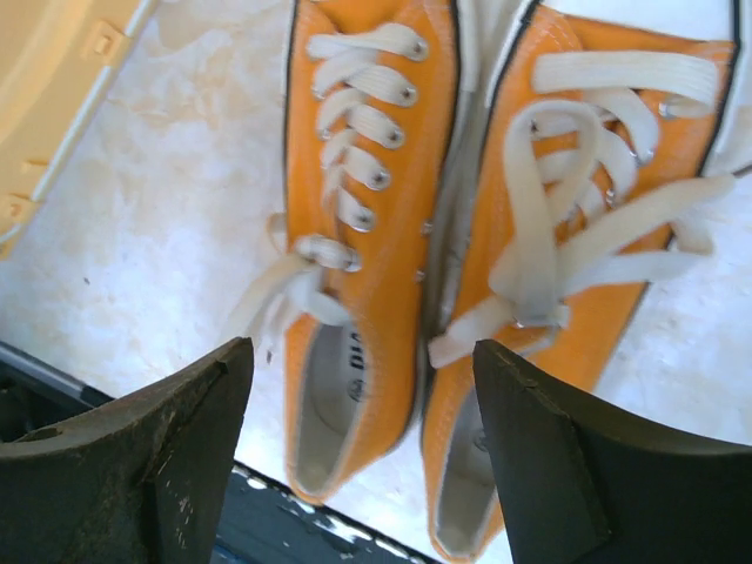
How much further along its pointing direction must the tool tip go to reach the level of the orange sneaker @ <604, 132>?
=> 5.6 cm or so.
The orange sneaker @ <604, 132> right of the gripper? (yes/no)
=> yes
